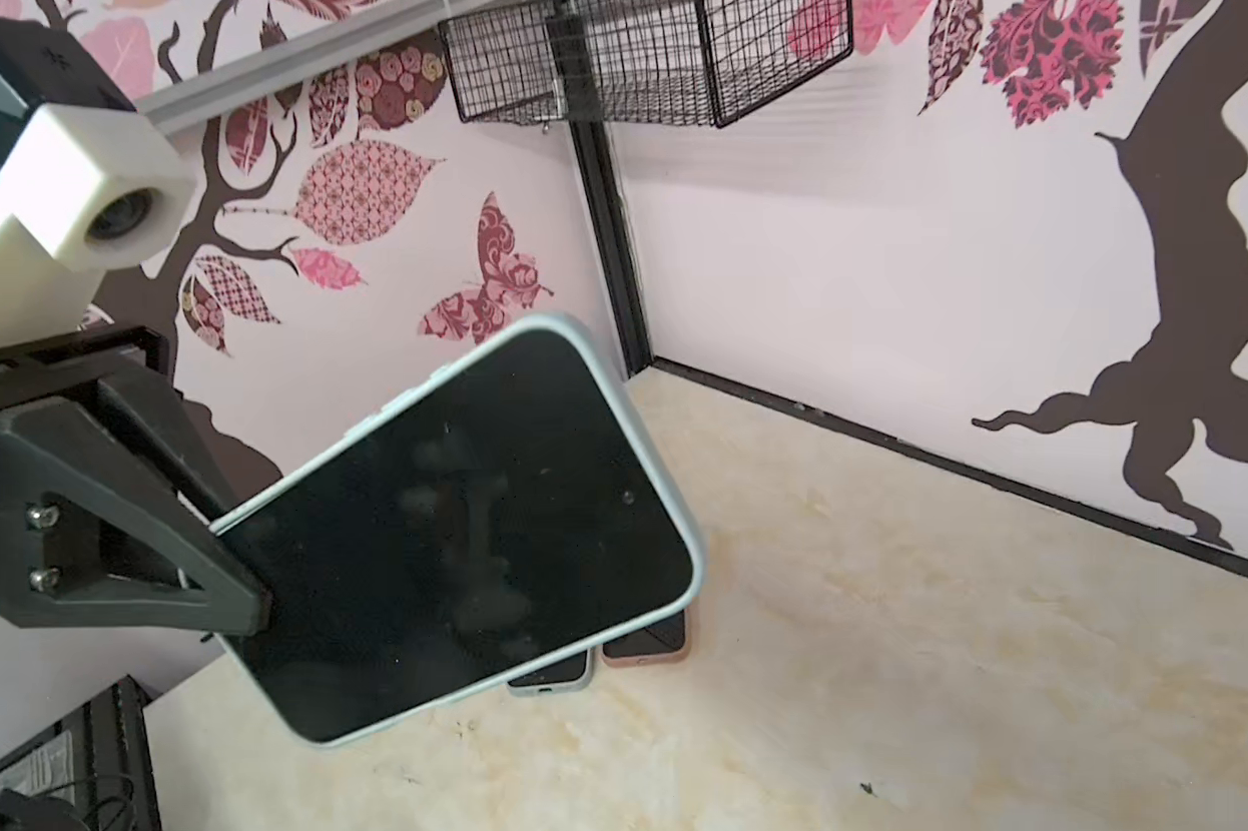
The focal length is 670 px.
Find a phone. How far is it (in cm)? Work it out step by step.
Location: (486, 535)
Edge pixels: (370, 418), (511, 677)
Apparent size = sqrt((511 - 370)**2 + (677 - 418)**2) = 295 px
Real size ~ 7.5 cm
Depth = focal length * real size / apparent size = 670 * 7.5 / 295 = 17.0 cm
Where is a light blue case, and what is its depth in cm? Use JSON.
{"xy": [539, 321], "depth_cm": 14.8}
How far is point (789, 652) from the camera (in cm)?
52.1
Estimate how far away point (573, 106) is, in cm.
64.2
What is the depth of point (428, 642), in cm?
19.0
